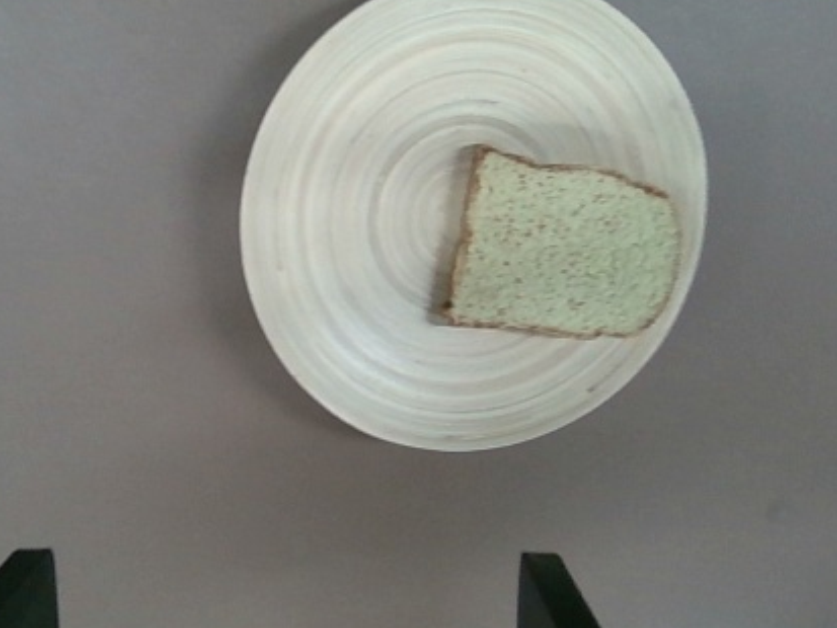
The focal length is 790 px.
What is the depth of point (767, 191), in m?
0.567
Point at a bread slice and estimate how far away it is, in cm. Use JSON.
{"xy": [570, 248], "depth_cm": 50.7}
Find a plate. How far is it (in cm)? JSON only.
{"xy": [517, 61], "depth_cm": 48.7}
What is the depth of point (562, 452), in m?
0.591
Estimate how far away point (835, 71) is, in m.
0.553
